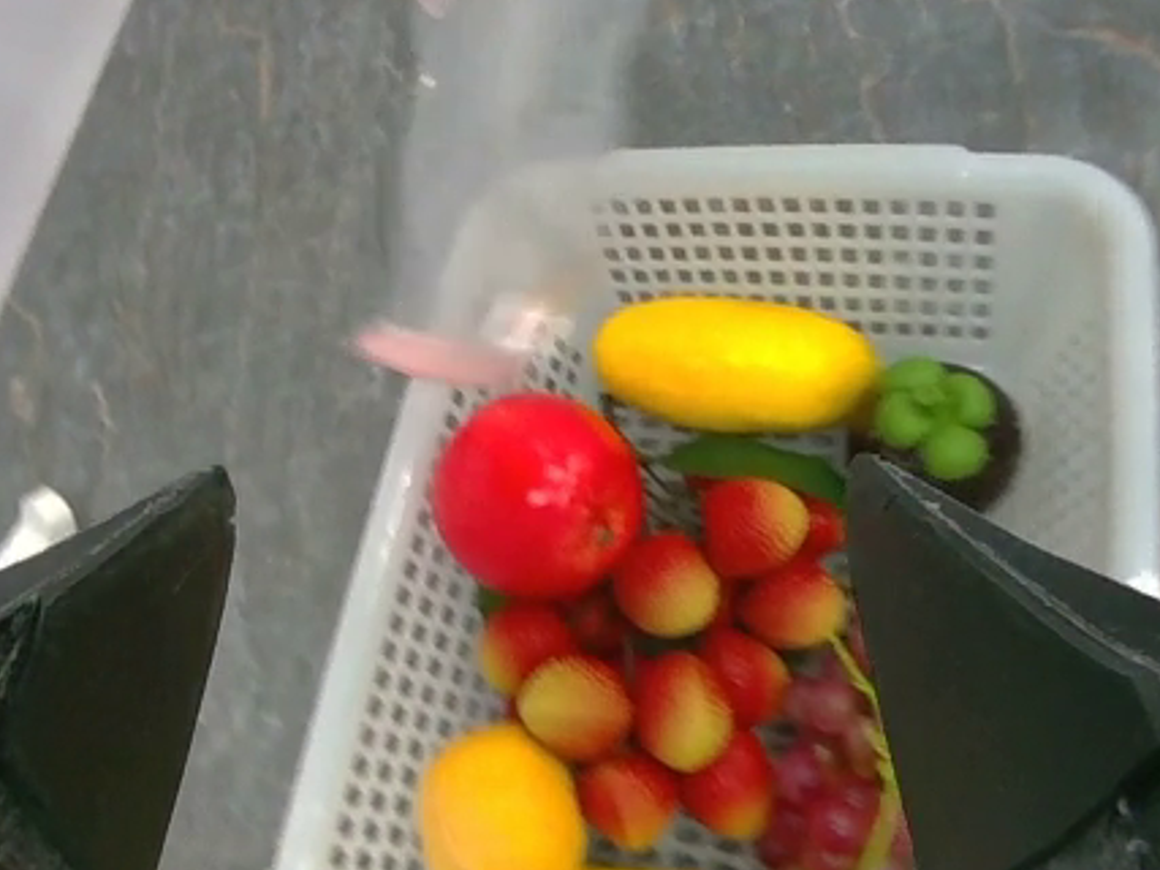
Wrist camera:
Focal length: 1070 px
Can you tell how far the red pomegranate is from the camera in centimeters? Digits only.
38.6
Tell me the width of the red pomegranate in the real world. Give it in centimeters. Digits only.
7.5
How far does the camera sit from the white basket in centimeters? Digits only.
41.2
